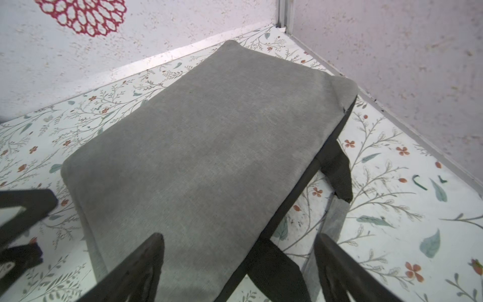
Question: The grey fabric at (x=192, y=172) closer than 10 centimetres to the fingertips?
Answer: no

